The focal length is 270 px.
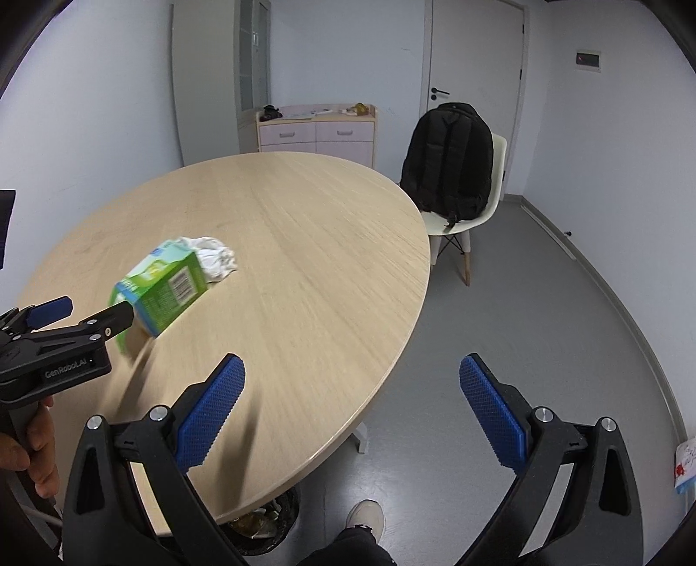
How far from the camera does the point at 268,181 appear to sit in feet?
1.508

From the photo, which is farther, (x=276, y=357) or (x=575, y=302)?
(x=575, y=302)

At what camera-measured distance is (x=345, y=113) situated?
160.7 centimetres

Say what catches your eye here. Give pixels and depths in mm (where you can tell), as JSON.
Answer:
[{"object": "carton", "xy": [161, 285], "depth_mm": 181}, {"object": "bin", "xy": [261, 527]}]

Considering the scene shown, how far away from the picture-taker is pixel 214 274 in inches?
9.22

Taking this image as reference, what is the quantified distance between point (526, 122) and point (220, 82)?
2.523m

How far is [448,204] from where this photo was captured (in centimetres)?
97.4

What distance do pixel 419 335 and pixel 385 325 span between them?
973 mm

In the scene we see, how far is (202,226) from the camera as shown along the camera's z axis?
1.087ft

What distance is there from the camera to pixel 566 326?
113.5 centimetres

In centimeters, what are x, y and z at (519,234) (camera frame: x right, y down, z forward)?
(134.1, -40.4, 186.6)

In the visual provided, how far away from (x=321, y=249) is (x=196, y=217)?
232 mm

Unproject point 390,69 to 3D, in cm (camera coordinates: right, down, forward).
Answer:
(28.5, -170.1, 161.2)

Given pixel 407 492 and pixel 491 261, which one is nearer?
pixel 407 492

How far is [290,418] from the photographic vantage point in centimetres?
14.7

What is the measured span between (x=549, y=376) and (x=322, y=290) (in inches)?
47.75

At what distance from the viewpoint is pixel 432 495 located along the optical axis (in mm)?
622

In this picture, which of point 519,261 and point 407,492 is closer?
point 407,492
